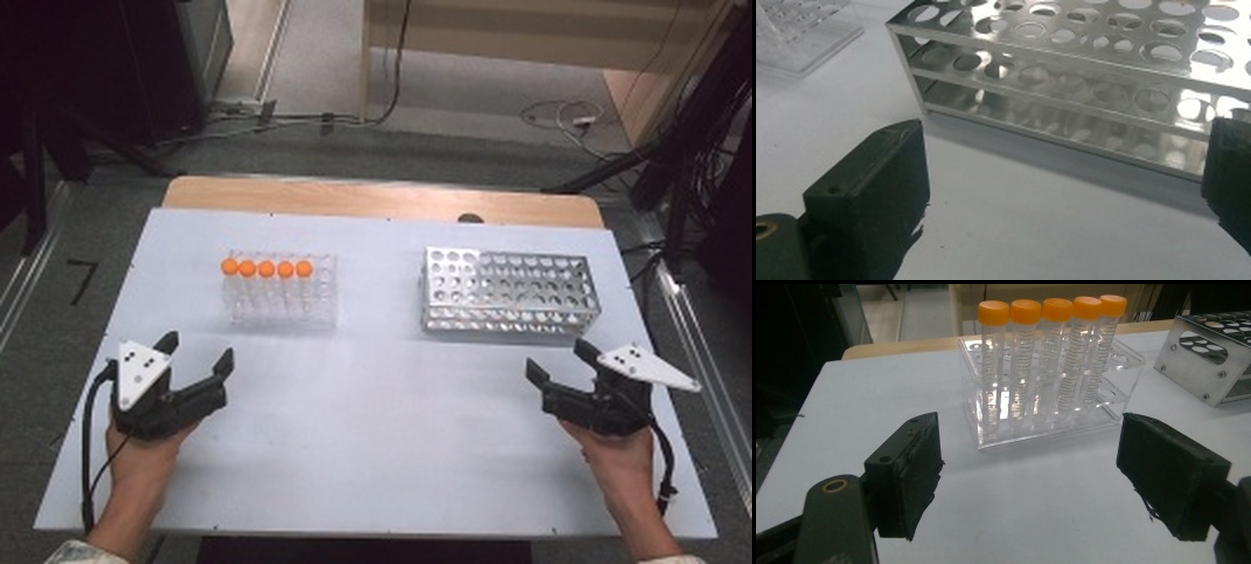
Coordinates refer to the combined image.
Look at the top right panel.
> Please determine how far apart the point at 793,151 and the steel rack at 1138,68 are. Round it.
23 centimetres.
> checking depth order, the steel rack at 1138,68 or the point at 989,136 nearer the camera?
The steel rack at 1138,68.
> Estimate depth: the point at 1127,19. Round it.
19 centimetres.
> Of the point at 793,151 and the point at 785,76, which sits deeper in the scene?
The point at 785,76.
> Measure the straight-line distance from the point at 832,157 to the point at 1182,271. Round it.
22 centimetres.
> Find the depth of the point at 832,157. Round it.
26 centimetres.
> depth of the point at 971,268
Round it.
19 centimetres.
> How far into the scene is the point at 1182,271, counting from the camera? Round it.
17 centimetres.
